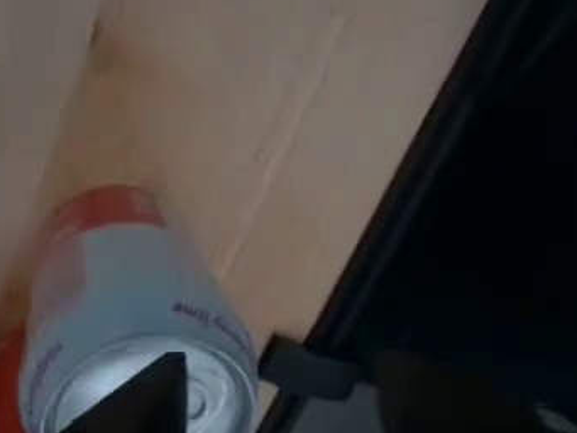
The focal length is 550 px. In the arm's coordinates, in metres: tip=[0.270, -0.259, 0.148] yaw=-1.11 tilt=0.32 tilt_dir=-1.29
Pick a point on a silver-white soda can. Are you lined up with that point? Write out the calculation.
Silver-white soda can: pixel (124, 354)
Spot straight below the gripper: (210, 290)
Error right in the image: about -0.027 m
Error up in the image: about -0.005 m
Image right, in the arm's axes = (cos(yaw), sin(yaw)) = (cos(-1.11), sin(-1.11)) = (0.445, -0.896)
Image up, in the arm's axes = (-sin(yaw), cos(yaw)) = (0.896, 0.445)
Move = error right * image right + error up * image up = -0.027 * (0.445, -0.896) + (-0.005) * (0.896, 0.445) = (-0.016, 0.022) m
Target = tip + move = (0.270, -0.259) + (-0.016, 0.022) = (0.254, -0.237) m
Length of the move = sqrt((-0.016)^2 + 0.022^2) = 0.027 m
Lined up (within 0.02 m)? 0.027 >= 0.02, so no
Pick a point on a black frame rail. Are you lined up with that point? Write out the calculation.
Black frame rail: pixel (364, 271)
Spot straight below the gripper: (210, 290)
Error right in the image: about 0.111 m
Error up in the image: about -0.045 m, ignoring height (the point only appears above the landing spot because of the viewpoint)
Image right, in the arm's axes = (cos(yaw), sin(yaw)) = (cos(-1.11), sin(-1.11)) = (0.445, -0.896)
Image up, in the arm's axes = (-sin(yaw), cos(yaw)) = (0.896, 0.445)
Move = error right * image right + error up * image up = 0.111 * (0.445, -0.896) + (-0.045) * (0.896, 0.445) = (0.009, -0.119) m
Target = tip + move = (0.270, -0.259) + (0.009, -0.119) = (0.279, -0.378) m
Length of the move = sqrt(0.009^2 + (-0.119)^2) = 0.119 m
Lined up (within 0.02 m)? 0.119 >= 0.02, so no
